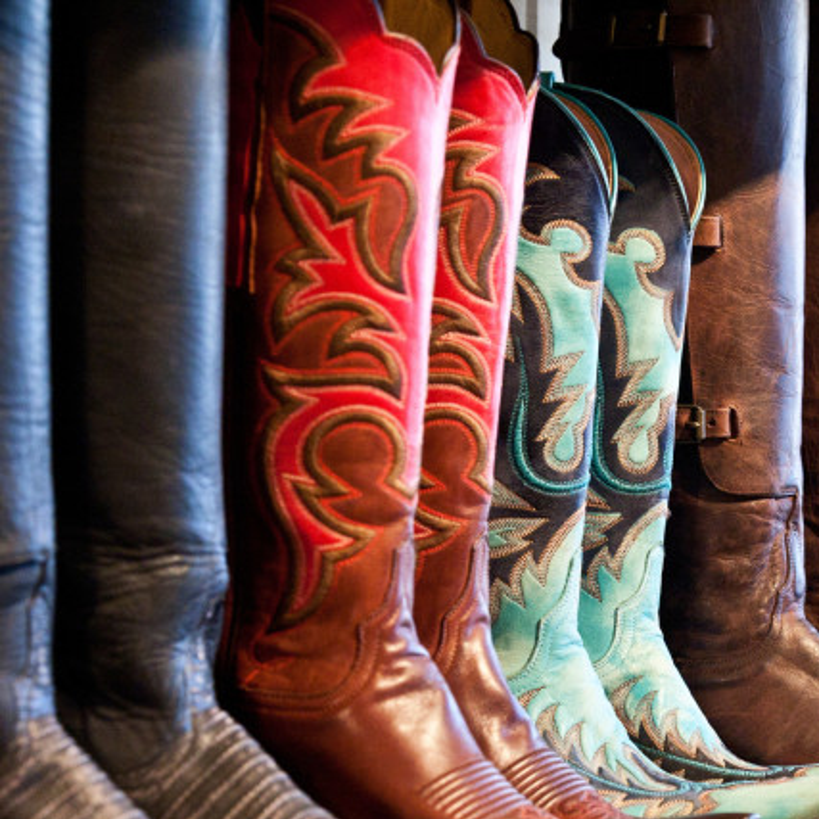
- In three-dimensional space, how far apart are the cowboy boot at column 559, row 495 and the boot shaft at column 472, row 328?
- 5.0 inches
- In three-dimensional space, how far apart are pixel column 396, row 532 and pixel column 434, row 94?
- 7.6 inches
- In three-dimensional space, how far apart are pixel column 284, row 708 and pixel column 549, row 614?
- 8.3 inches
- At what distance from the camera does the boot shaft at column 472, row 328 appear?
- 45.6 inches
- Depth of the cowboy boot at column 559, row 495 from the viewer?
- 49.4 inches
